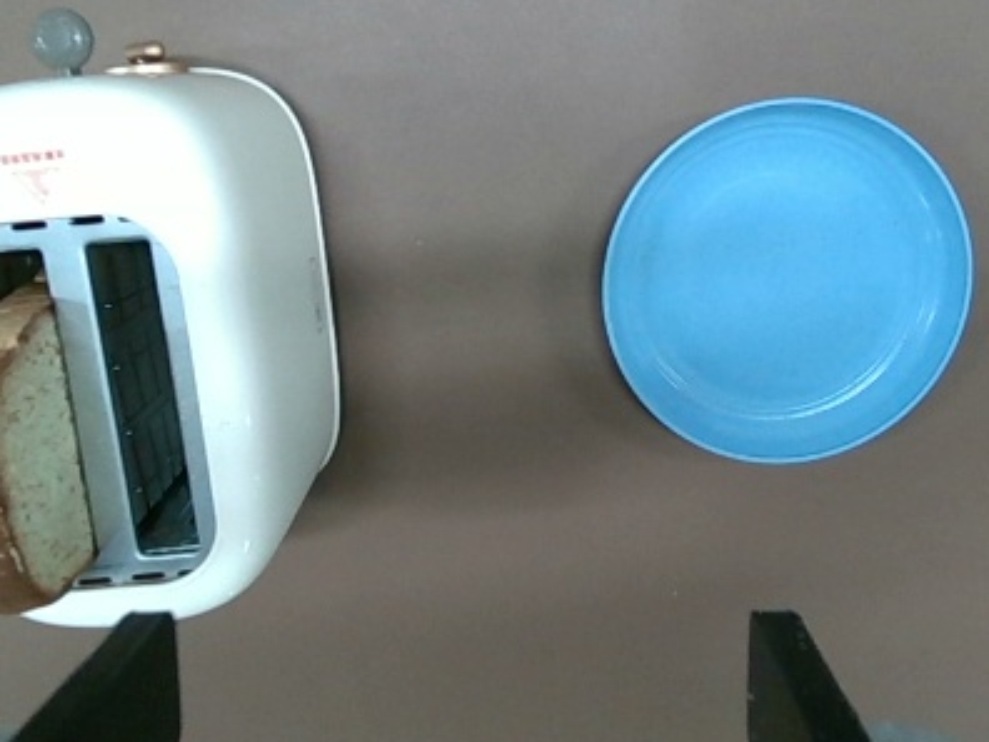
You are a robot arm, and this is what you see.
Input: After mirroring the image left-to-right, is the white toaster on the left or right side?
Output: right
Input: A vertical line starts at the photo's centre and slides sideways. To reach a side edge without ever crossing the blue plate seen at (792, 281), which way should it slide, right or left?
Output: left
Input: Do you agree or disagree: the gripper isn't to the right of the white toaster in the wrist camera image.
Output: disagree
Input: If the camera swivels sideways, in which direction, right or left, does the blue plate seen at (792, 281) get centred before it is lost?
Output: right
